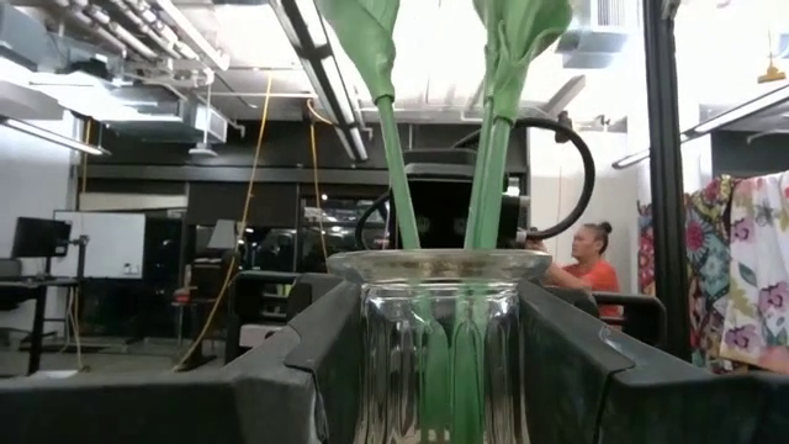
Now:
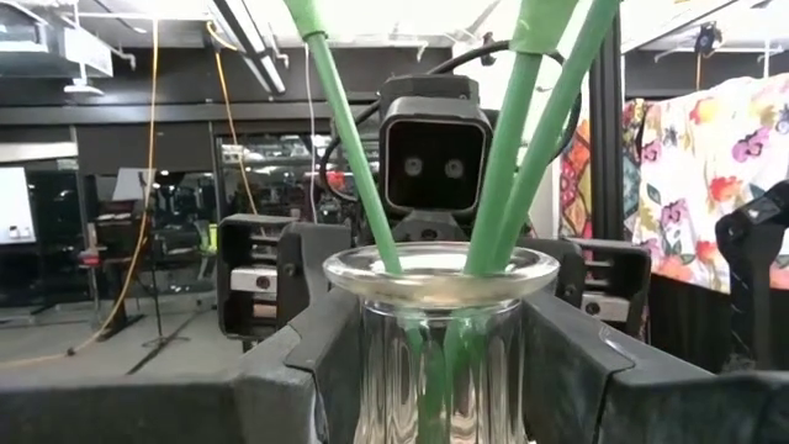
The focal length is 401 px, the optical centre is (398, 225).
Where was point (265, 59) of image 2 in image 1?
[353, 131]
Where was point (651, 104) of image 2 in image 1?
[740, 180]
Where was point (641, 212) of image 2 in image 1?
[734, 294]
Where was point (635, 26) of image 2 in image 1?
[719, 106]
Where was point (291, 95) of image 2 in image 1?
[372, 164]
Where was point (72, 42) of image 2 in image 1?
[201, 115]
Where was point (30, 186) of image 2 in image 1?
[146, 231]
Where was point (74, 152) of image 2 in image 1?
[185, 204]
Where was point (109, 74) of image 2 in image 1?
[223, 141]
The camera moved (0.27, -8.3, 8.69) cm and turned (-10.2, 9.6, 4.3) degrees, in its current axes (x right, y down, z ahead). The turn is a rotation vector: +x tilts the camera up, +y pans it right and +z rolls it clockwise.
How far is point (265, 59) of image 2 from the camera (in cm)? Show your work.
Same point in image 1: (353, 131)
Lens distortion: small
With the camera's turn undone = (353, 131) rotated by (10.2, -9.6, -4.3) degrees = (267, 53)
Disparity in y = 53 − 59 = -6 px, too small to triangulate
Estimated depth ≈ 309.4 cm
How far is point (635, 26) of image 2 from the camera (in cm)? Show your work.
Same point in image 1: (719, 106)
Lens distortion: small
With the camera's turn undone = (719, 106) rotated by (10.2, -9.6, -4.3) degrees = (627, 20)
Disparity in x = 627 − 635 = -8 px, too small to triangulate
Estimated depth ≈ 305.9 cm
